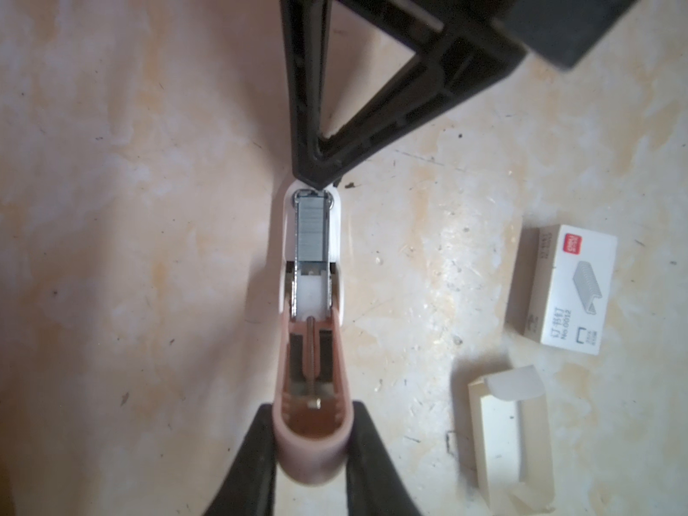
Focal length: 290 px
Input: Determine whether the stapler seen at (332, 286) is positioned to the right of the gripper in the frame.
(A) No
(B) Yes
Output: B
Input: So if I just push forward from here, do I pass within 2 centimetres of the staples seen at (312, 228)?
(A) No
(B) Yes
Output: A
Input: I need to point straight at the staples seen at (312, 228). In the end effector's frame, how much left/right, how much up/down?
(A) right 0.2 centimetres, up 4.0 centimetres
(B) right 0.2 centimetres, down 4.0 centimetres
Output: A
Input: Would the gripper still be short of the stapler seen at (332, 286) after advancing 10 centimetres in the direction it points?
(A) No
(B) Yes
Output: A
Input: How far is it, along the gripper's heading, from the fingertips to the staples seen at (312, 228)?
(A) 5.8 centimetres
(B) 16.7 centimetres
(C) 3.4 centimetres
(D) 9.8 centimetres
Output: A
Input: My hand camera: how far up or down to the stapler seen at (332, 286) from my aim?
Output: up 1.9 centimetres
